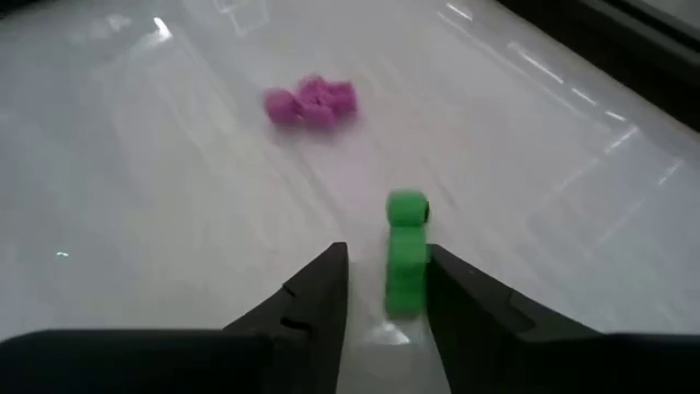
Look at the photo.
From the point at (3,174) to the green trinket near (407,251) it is 15.9 cm.
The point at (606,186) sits 12.3 cm from the camera.
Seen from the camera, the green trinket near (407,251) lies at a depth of 11.0 cm.
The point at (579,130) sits 13.5 cm from the camera.
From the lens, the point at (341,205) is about 12.6 cm away.
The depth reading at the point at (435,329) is 9.5 cm.
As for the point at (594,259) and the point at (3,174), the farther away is the point at (3,174).
